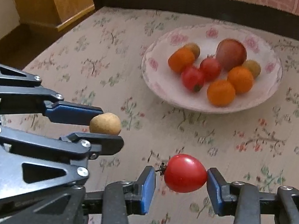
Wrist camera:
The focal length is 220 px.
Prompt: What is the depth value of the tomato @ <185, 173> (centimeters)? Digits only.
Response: 13.7

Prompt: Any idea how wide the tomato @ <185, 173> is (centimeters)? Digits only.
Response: 2.7

